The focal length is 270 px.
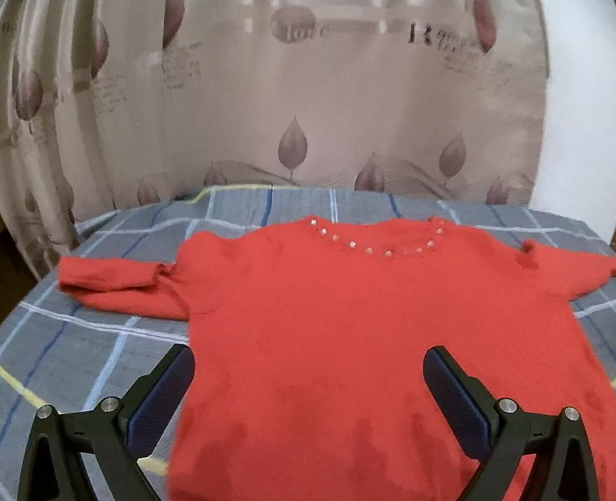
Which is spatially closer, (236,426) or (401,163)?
(236,426)

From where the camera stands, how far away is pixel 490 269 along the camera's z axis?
25.3cm

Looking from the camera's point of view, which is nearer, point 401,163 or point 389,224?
point 389,224

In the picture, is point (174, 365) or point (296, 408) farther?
point (296, 408)

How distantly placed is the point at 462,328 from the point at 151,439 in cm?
22.0

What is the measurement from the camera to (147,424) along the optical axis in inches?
2.30

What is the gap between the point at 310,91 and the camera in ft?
1.294

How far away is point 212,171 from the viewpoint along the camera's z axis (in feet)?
1.536

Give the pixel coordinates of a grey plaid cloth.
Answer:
(65, 355)

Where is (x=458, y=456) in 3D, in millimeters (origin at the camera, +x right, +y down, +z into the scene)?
(86, 114, 102)

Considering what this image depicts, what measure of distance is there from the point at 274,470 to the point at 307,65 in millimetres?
491

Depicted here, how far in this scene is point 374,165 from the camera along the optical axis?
1.482 feet

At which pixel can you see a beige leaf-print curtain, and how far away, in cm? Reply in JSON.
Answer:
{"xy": [298, 100], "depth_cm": 40.5}

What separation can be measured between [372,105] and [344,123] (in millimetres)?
57

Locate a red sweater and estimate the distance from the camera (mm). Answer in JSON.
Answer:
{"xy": [350, 329], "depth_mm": 196}

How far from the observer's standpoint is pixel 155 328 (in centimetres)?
20.2

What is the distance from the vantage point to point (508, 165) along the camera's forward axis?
0.414m

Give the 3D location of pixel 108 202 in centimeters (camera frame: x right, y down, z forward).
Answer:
(-44.4, -11.4, 48.1)

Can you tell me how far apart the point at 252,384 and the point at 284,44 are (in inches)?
18.26

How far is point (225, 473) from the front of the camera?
96 mm
